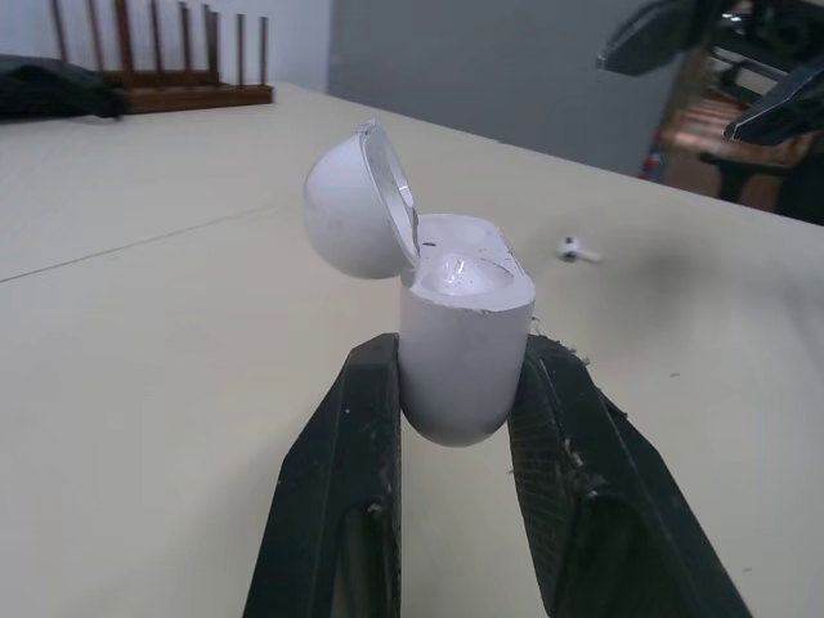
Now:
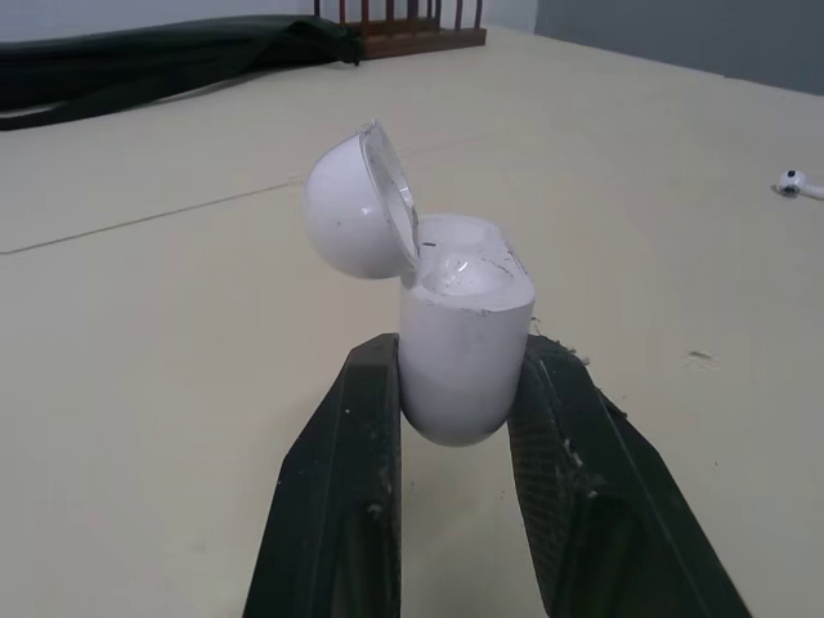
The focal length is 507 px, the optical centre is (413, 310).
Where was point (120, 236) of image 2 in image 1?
out of view
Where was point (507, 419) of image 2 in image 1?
on the gripper
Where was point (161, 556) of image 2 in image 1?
out of view
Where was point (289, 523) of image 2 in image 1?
on the gripper
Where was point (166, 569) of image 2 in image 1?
out of view
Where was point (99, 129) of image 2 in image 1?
out of view
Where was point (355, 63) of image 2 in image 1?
[116, 118]
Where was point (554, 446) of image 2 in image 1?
on the gripper
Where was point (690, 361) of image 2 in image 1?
hidden
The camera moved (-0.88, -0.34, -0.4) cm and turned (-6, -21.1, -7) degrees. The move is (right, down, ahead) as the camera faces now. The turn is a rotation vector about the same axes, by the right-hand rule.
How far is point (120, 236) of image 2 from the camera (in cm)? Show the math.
Same point in image 1: out of view, so can't triangulate
Depth ≈ 25.5 cm
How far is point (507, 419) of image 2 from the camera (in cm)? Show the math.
Same point in image 1: it moves with the camera, so can't triangulate
Depth ≈ 8.5 cm
